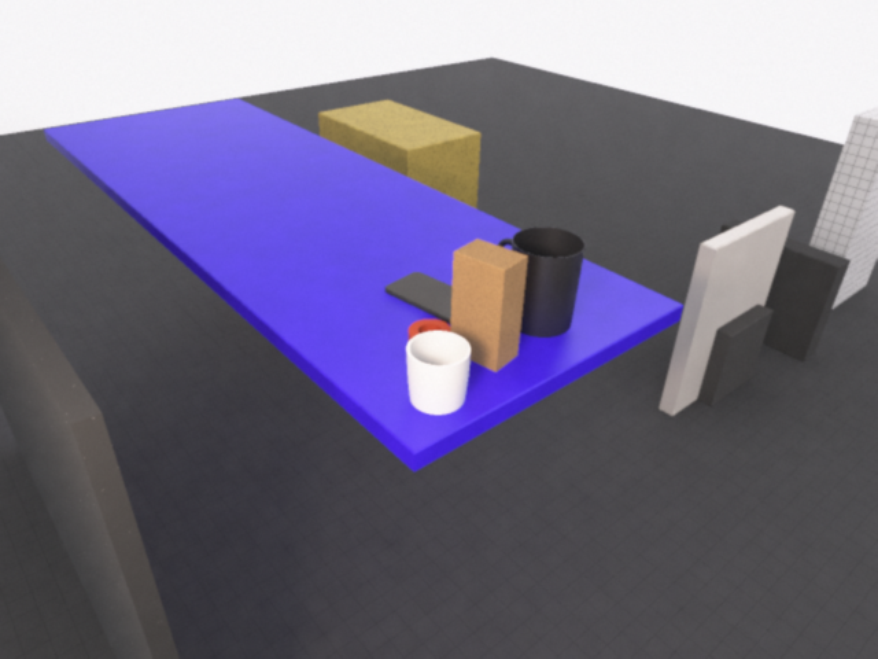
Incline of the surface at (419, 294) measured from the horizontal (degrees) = 0
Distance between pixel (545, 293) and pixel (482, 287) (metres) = 0.116
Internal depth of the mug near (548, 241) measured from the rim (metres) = 0.120
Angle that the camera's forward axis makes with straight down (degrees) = 57
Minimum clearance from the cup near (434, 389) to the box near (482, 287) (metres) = 0.049
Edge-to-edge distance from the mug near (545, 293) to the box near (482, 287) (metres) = 0.046
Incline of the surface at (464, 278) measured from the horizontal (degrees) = 90
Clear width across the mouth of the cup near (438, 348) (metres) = 0.068
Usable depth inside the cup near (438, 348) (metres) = 0.066
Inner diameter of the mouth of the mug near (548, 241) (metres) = 0.094
